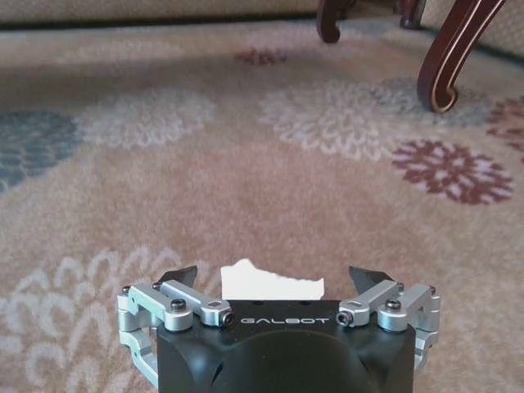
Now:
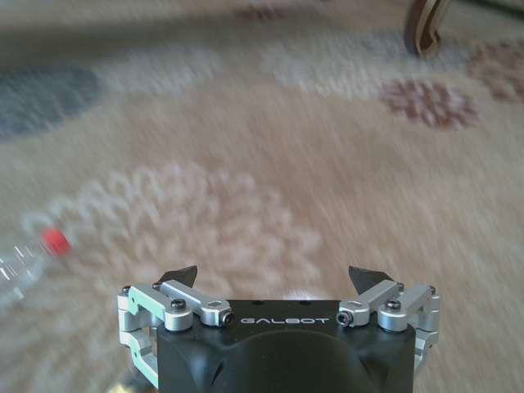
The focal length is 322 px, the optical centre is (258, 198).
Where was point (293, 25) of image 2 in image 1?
[297, 72]
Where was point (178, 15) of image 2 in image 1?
[177, 58]
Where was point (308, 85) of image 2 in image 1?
[311, 144]
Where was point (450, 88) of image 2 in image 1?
[474, 151]
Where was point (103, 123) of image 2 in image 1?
[68, 185]
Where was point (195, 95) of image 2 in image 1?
[181, 152]
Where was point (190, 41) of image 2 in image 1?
[185, 87]
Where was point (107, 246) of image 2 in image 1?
[27, 379]
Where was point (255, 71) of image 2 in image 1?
[252, 124]
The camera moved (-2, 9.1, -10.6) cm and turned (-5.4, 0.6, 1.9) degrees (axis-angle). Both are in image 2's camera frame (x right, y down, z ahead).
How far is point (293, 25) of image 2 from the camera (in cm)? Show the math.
Match in image 1: (297, 72)
Lens distortion: small
With the camera's turn undone = (297, 72) rotated by (5.4, -0.6, -1.9) degrees = (290, 34)
Shift in y = 34 − 25 = 9 px, too small to triangulate
Depth ≈ 109.2 cm
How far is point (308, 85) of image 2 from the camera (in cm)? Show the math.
Match in image 1: (311, 144)
Lens distortion: small
With the camera's turn undone = (311, 144) rotated by (5.4, -0.6, -1.9) degrees = (306, 111)
Shift in y = 111 − 85 = 26 px
Pixels from centre = 111 − 198 = -87 px
Depth = (focal length × move down − pixels from centre × move ahead) / shift = (322 × 9.1 − (-87) × (-10.6)) / 26 = (2930.2 − 922.2) / 26 = 2008 / 26 = 77.2 cm
